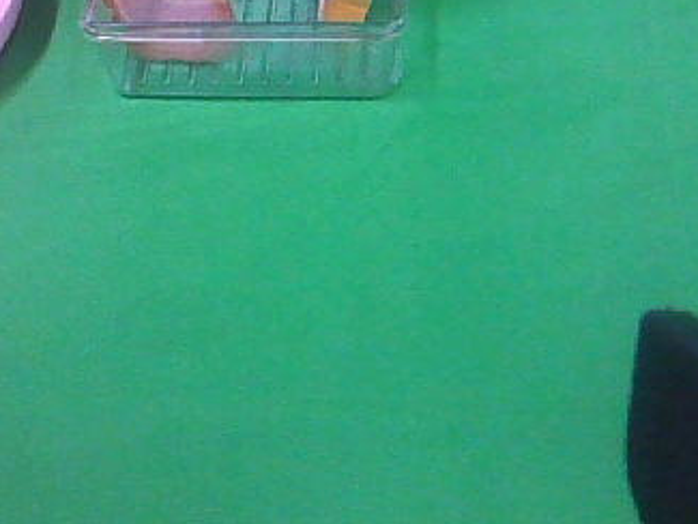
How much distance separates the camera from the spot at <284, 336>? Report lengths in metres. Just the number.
0.395
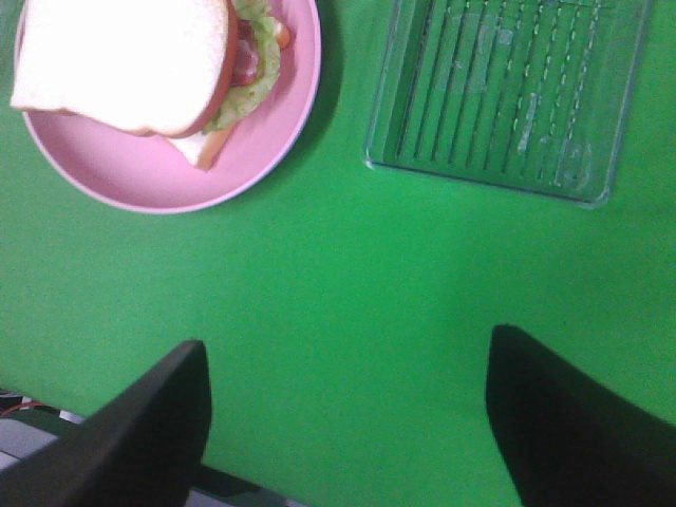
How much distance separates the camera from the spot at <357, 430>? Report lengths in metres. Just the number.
0.342
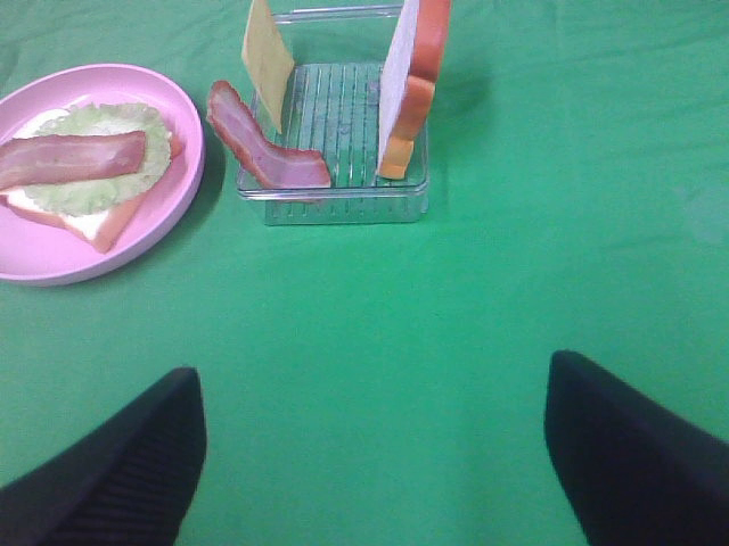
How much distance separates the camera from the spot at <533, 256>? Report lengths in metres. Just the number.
0.395
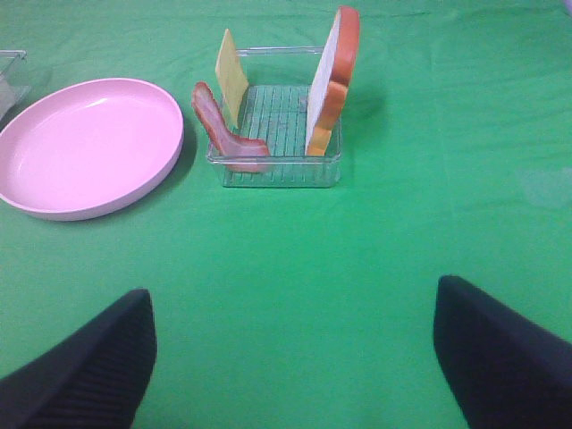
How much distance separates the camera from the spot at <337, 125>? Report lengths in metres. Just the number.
0.475
